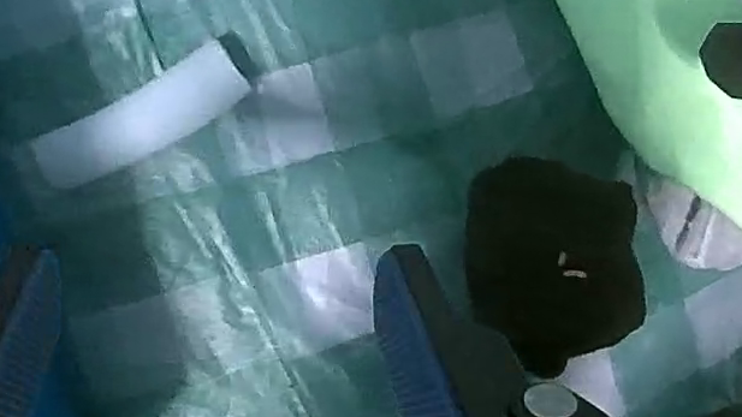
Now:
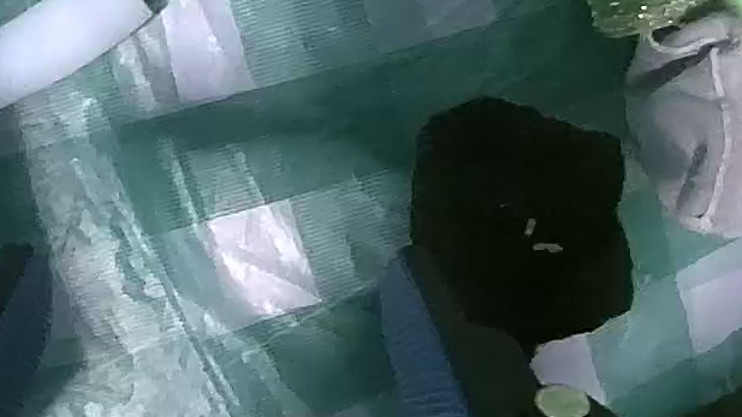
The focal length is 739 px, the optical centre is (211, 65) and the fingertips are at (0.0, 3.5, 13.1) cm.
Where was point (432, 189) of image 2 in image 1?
[481, 232]
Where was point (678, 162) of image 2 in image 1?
[679, 209]
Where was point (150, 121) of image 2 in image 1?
[248, 178]
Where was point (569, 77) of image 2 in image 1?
[591, 137]
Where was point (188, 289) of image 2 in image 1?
[279, 317]
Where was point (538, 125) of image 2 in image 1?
[564, 177]
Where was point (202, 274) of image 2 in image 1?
[291, 305]
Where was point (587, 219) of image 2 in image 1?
[607, 254]
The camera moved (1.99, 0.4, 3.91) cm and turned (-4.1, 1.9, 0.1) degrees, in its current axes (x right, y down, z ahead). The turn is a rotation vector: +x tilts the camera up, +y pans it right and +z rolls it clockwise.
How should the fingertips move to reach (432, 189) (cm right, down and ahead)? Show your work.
In image 1: (481, 232)
Lens distortion: too large to triangulate
Depth ≈ 15.8 cm
Right of the camera ≈ 4.9 cm
Down from the camera ≈ 2.8 cm
From the fingertips = (right, down, depth) - fingertips = (4.9, 2.8, 15.8) - (0.0, 3.5, 13.1) = (4.9, -0.7, 2.7) cm
Would the fingertips close on that exact spot? no
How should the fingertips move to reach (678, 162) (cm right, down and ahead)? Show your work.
In image 1: (679, 209)
Lens distortion: too large to triangulate
Depth ≈ 15.6 cm
Right of the camera ≈ 11.6 cm
Down from the camera ≈ 2.4 cm
From the fingertips = (right, down, depth) - fingertips = (11.6, 2.4, 15.6) - (0.0, 3.5, 13.1) = (11.6, -1.1, 2.5) cm
Would the fingertips close on that exact spot? no
